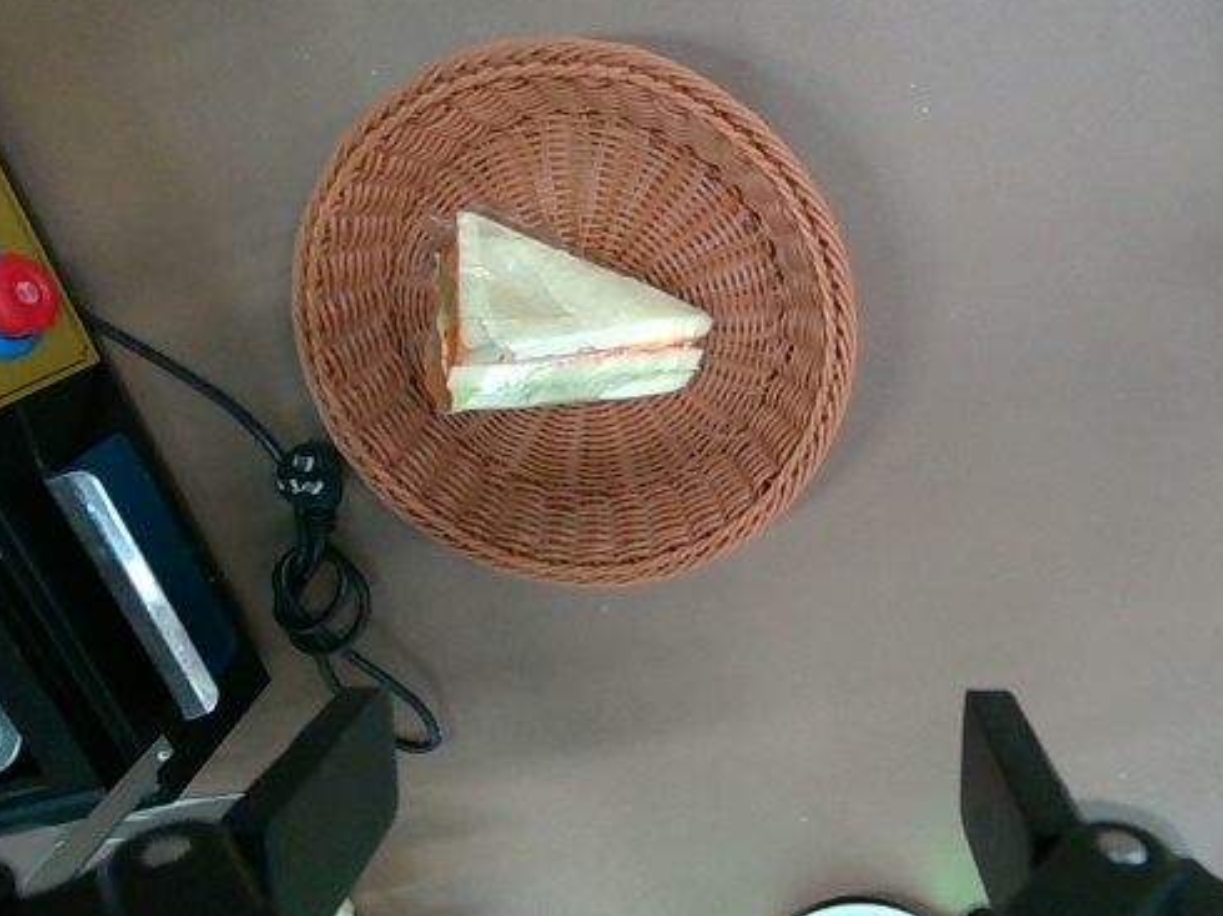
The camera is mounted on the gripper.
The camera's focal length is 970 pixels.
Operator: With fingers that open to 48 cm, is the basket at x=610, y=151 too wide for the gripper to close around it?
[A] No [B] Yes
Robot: A
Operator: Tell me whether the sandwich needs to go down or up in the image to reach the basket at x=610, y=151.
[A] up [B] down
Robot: A
